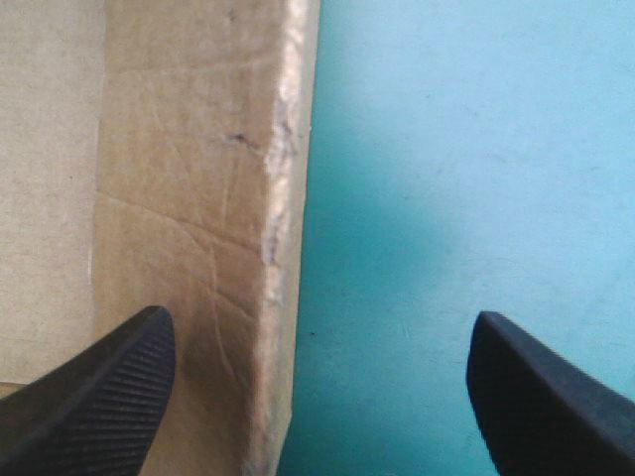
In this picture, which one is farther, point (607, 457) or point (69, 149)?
point (69, 149)

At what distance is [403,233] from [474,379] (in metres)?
0.087

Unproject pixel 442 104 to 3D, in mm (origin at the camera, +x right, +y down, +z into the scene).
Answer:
(48, -42, 189)

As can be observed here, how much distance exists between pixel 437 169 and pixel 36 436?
0.525 feet

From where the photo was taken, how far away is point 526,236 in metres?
0.195

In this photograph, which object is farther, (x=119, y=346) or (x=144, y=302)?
(x=144, y=302)

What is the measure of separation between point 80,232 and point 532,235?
0.593ft

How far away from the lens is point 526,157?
0.622ft

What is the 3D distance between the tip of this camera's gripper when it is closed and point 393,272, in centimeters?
8.5

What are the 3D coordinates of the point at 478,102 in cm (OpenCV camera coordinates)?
(6.2, -4.3, 18.7)

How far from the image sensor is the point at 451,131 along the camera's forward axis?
0.190 meters

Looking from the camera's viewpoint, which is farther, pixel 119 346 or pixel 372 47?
pixel 372 47

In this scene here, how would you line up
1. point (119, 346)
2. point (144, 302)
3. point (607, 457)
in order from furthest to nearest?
point (144, 302)
point (119, 346)
point (607, 457)

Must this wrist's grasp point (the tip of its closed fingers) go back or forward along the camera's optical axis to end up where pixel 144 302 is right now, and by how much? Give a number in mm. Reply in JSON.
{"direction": "forward", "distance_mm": 30}

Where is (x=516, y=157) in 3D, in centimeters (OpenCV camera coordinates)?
(7.7, -2.2, 19.0)

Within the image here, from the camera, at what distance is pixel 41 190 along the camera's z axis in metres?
0.198

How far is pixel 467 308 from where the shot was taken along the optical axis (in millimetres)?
202

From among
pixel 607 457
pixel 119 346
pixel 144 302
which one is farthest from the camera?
pixel 144 302

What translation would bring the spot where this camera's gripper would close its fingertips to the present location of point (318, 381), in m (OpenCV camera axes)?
(0.000, 0.039, 0.088)

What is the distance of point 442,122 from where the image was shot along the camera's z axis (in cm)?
19.0

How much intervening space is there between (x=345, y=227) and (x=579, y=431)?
0.429 ft

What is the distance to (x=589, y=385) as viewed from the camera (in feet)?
0.283

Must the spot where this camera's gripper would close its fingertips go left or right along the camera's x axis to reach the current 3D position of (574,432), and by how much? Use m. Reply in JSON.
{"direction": "right", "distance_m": 0.039}

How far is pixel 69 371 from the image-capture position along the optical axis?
87 millimetres

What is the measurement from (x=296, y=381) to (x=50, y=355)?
104 mm

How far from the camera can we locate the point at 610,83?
0.599 ft

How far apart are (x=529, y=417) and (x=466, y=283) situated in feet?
0.363
